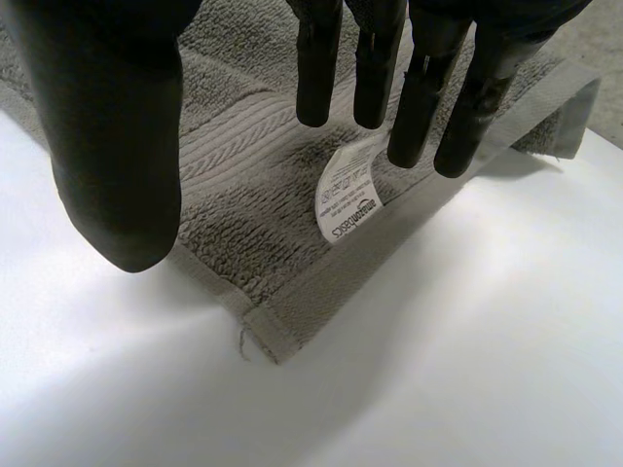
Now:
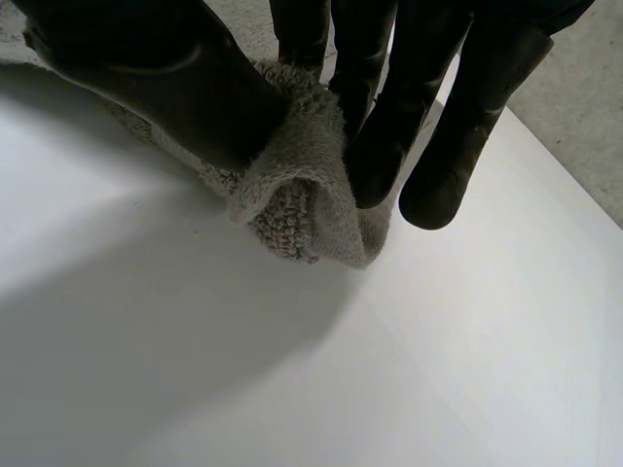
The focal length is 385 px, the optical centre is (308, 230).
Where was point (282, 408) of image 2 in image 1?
out of view
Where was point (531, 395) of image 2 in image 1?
out of view
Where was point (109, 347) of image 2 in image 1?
out of view
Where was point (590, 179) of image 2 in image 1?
out of view
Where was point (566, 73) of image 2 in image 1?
out of view
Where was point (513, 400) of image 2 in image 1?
out of view
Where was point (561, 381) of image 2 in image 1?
out of view
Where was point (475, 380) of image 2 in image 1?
out of view
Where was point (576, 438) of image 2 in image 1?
out of view
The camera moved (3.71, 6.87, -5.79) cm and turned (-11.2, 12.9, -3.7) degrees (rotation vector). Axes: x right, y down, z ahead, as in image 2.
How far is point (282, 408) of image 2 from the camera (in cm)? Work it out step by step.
Same point in image 1: out of view, so can't triangulate
Estimated depth: about 14.2 cm
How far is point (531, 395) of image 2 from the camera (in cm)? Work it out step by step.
Same point in image 1: out of view, so can't triangulate
Estimated depth: about 22.4 cm
